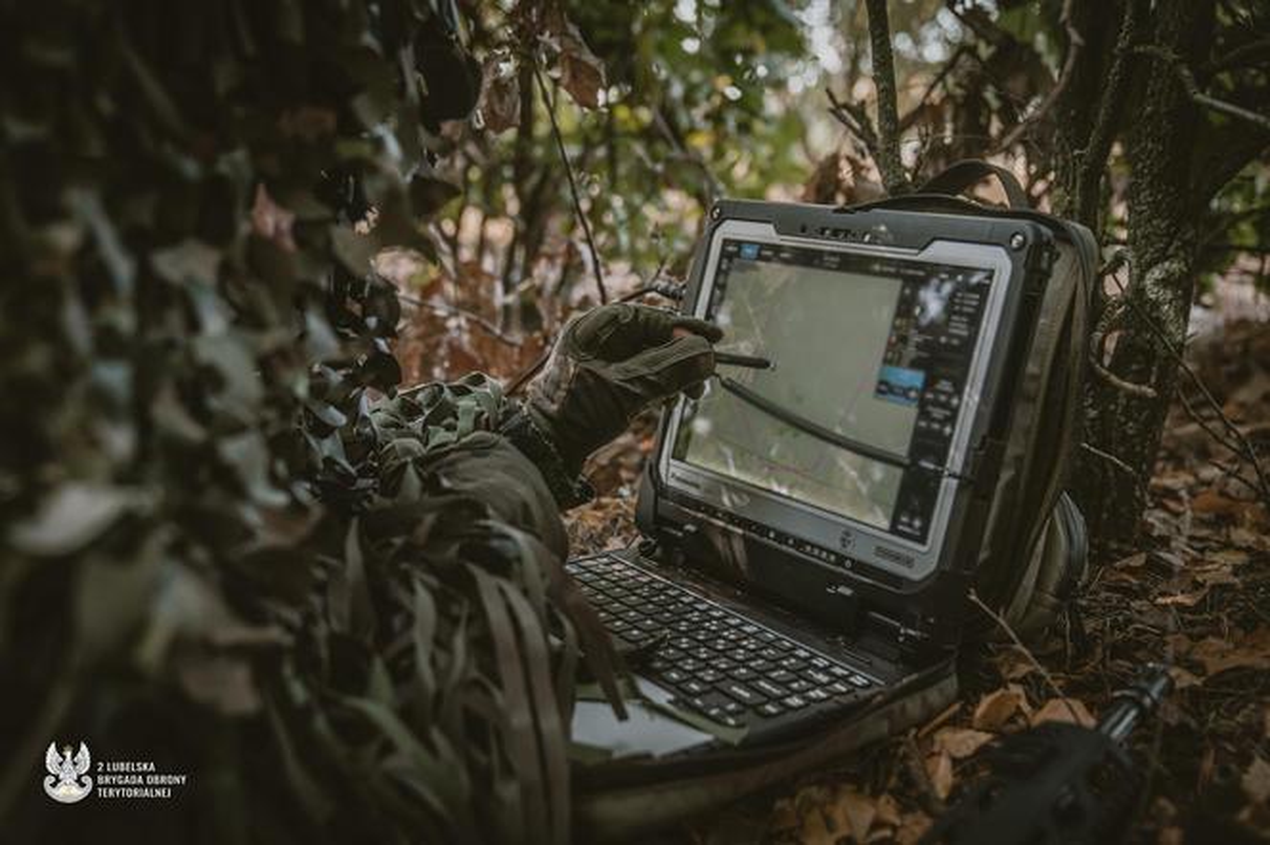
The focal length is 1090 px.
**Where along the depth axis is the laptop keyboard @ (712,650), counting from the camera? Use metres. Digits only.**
0.638

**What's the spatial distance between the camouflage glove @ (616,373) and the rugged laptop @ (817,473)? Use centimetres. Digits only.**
14.2

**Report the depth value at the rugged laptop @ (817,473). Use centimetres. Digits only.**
69.0

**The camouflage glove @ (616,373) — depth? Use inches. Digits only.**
27.5

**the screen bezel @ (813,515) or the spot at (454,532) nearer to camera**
spot at (454,532)

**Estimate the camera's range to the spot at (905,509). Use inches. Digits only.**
25.2

